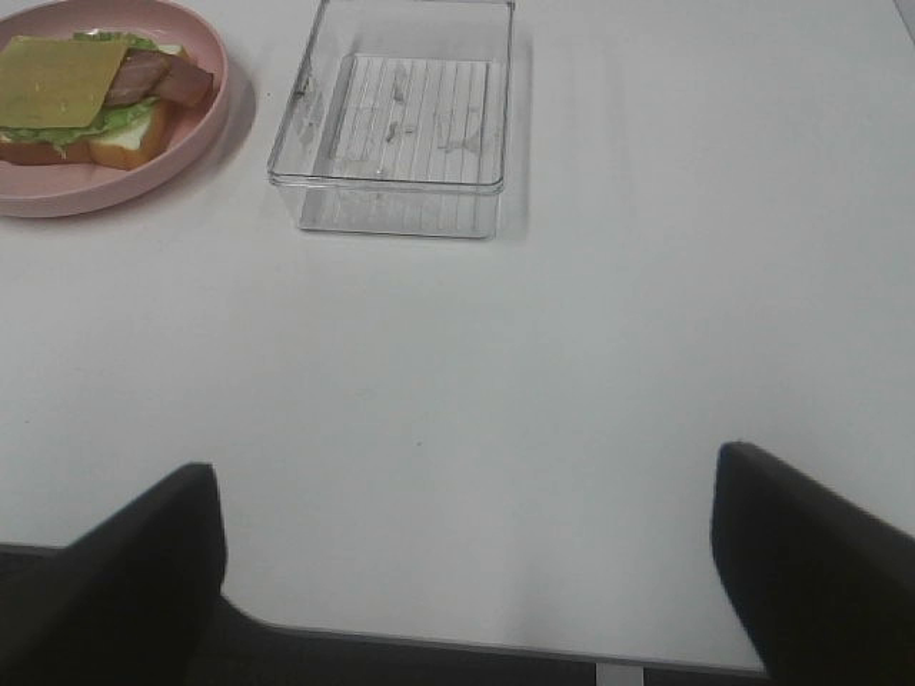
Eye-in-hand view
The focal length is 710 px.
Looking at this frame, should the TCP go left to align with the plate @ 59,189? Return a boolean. true
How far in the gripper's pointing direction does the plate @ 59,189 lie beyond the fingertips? The fingertips would draw even with the plate @ 59,189 after a forward move of 34.4 centimeters.
